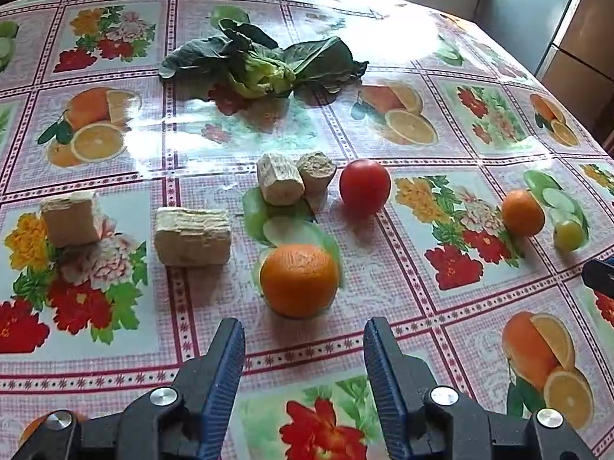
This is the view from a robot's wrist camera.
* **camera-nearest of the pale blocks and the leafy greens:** the pale blocks
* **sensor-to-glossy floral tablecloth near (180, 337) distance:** 15.2 centimeters
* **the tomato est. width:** 3.1 centimeters
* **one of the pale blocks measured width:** 3.6 centimeters
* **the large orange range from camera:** 15.1 centimeters
